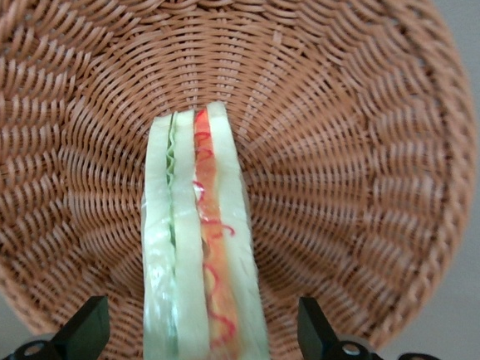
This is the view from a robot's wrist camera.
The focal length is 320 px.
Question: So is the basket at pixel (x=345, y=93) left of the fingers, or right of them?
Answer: right

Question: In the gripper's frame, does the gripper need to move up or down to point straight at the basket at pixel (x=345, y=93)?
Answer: up

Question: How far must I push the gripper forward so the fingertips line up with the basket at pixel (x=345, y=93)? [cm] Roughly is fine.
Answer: 6

